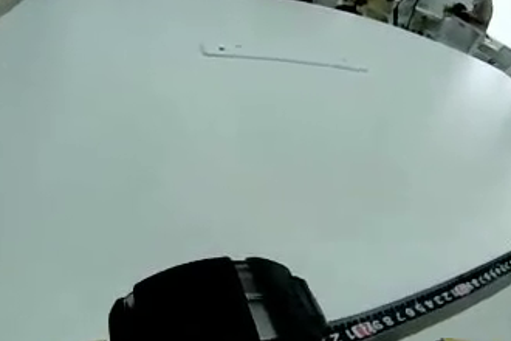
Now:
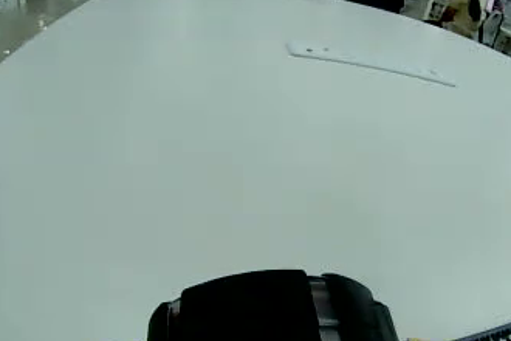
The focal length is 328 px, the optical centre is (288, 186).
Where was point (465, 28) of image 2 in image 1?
[379, 11]
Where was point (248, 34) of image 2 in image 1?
[164, 37]
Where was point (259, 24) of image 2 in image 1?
[174, 24]
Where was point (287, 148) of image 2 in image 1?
[207, 147]
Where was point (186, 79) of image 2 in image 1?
[107, 88]
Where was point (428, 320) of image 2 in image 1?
[354, 291]
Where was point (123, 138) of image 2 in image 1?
[54, 153]
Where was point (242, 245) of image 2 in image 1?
[176, 243]
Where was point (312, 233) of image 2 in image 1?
[238, 224]
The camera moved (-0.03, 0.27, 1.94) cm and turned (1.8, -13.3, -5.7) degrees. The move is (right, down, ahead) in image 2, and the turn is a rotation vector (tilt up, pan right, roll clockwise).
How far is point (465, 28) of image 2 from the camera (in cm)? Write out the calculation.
In image 1: (379, 11)
Lens distortion: too large to triangulate
Estimated depth: about 269.0 cm
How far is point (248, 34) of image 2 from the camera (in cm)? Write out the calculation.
In image 1: (164, 37)
Lens distortion: too large to triangulate
Estimated depth: about 47.0 cm
